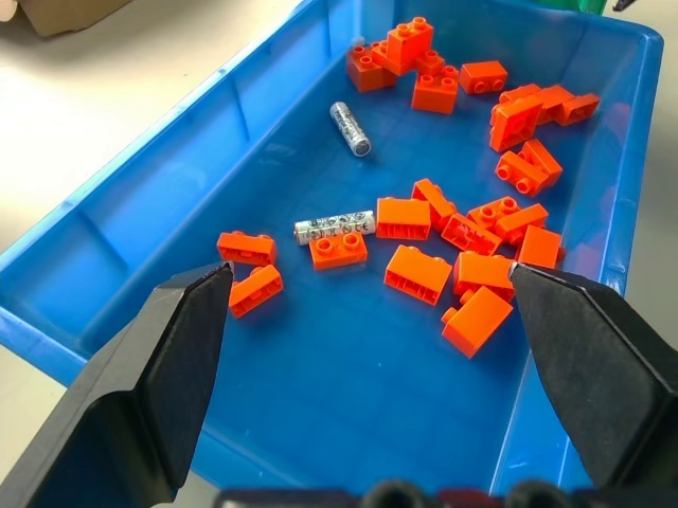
**Question:** Work out how far the orange block located at 340,249 is from point 152,55. Roughly is fine. Tell me briefly.
**Answer:** Straight-line distance, the orange block located at 340,249 to point 152,55: 0.27m.

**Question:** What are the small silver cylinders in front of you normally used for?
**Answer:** They are normally used to power small electronic devices.

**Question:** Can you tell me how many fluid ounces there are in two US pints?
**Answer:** There are 32 US fluid ounces in two US pints.

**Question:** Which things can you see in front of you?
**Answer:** I can see many orange toy bricks and two batteries in a blue plastic tray, with my two dark gripper fingers at the edges.

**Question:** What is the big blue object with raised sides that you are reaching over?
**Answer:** A plastic tray

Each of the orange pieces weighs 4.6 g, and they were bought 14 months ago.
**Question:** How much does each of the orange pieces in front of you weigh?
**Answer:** 4.6 g

